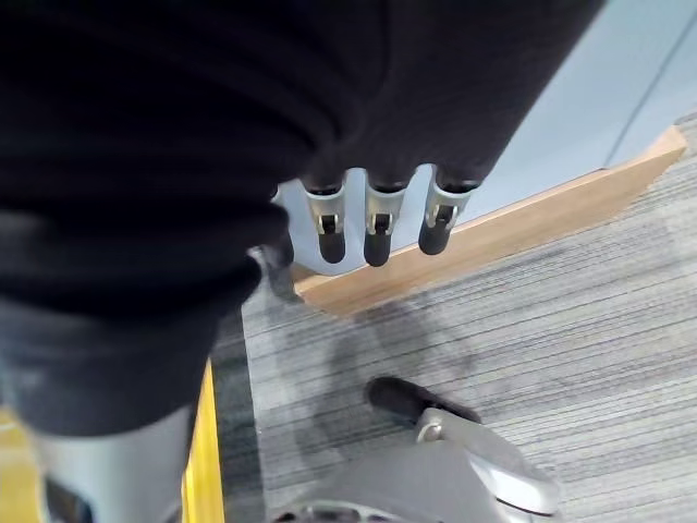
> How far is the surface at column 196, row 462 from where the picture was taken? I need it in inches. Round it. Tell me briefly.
The estimated depth of the surface at column 196, row 462 from the camera is 16 in.
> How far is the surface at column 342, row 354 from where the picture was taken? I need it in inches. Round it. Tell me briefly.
The estimated depth of the surface at column 342, row 354 from the camera is 24 in.
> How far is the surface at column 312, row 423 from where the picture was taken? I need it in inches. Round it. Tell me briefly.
The estimated depth of the surface at column 312, row 423 from the camera is 23 in.
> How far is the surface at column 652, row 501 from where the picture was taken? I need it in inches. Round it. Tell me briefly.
The estimated depth of the surface at column 652, row 501 from the camera is 17 in.
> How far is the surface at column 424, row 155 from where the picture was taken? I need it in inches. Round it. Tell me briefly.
The estimated depth of the surface at column 424, row 155 from the camera is 4 in.
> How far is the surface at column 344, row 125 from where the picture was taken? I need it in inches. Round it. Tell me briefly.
The estimated depth of the surface at column 344, row 125 from the camera is 3 in.
